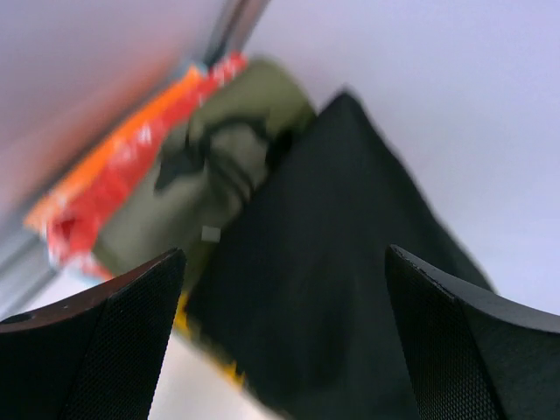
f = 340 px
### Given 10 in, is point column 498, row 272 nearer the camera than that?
no

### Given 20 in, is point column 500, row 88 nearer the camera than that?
yes

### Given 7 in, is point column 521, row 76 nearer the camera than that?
no

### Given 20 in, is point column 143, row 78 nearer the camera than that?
yes

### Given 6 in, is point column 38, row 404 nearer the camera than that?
yes

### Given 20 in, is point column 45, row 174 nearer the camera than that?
yes

